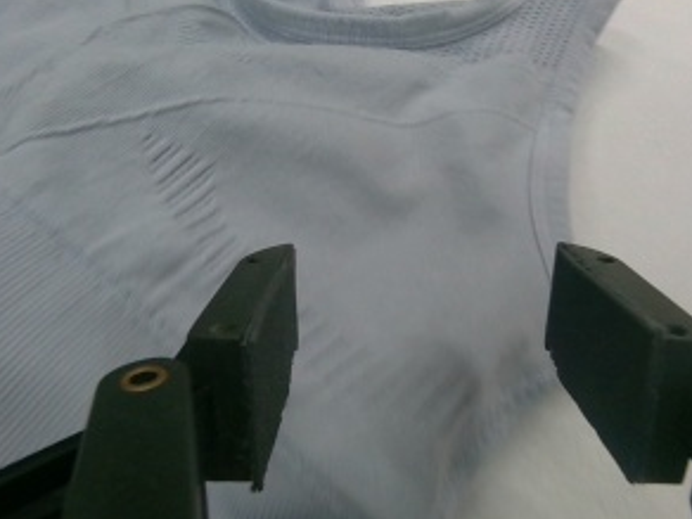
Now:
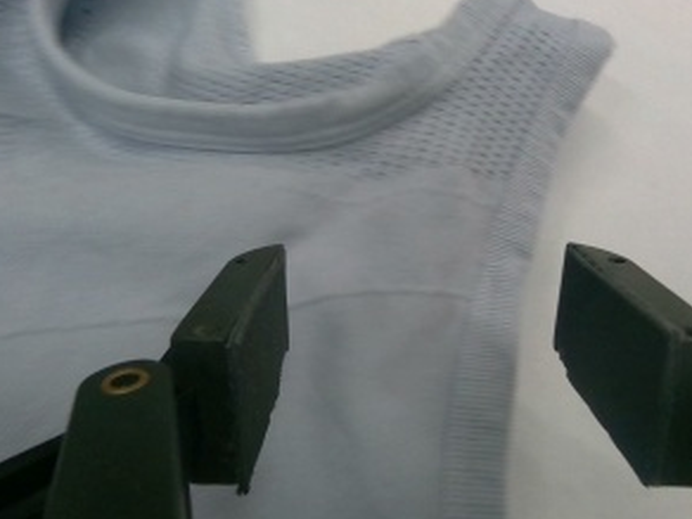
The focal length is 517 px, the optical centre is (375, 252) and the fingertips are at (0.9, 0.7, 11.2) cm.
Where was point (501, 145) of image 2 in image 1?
[550, 48]
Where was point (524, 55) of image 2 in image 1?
out of view
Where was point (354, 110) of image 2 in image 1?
[458, 19]
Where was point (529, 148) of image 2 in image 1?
[569, 52]
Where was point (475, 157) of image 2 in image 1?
[534, 53]
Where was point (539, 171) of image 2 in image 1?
[576, 67]
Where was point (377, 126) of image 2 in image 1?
[471, 32]
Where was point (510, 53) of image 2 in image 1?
out of view
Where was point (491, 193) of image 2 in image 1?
[546, 75]
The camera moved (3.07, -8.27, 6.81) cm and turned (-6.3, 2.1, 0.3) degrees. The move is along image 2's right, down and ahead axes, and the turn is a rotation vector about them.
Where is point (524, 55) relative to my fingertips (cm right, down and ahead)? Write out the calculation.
Match in image 1: out of view, so can't triangulate
Depth by eye: about 16.8 cm
Right of the camera = (x - centre x) * depth / focal length = (524 - 375) * 16.8 / 517 = 4.8 cm
Down from the camera = (y - centre y) * depth / focal length = (55 - 252) * 16.8 / 517 = -6.4 cm
Offset = (right, down, depth) - fingertips = (4.8, -6.4, 16.8) - (0.9, 0.7, 11.2) = (3.9, -7.1, 5.6) cm
Would the fingertips close on that exact spot? no
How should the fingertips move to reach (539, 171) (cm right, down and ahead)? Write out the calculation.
Match in image 1: (576, 67)
Lens distortion: small
Corrected for the turn = (576, 67) rotated by (6.3, -2.1, -0.3) degrees = (562, 2)
Parallax in y = 2 - 171 = -169 px
Pixels from centre = 2 - 252 = -250 px
Depth = (focal length * move down - pixels from centre * move ahead) / parallax = (517 * (-8.27) - (-250) * 6.81) / (-169) = (-4275.59 - (-1702.5)) / (-169) = -2573.09 / (-169) = 15.2 cm
Right of the camera = (x - centre x) * depth / focal length = (539 - 375) * 15.2 / 517 = 4.8 cm
Down from the camera = (y - centre y) * depth / focal length = (171 - 252) * 15.2 / 517 = -2.4 cm
Offset = (right, down, depth) - fingertips = (4.8, -2.4, 15.2) - (0.9, 0.7, 11.2) = (3.9, -3.1, 4.0) cm
Would the fingertips close on that exact spot? no
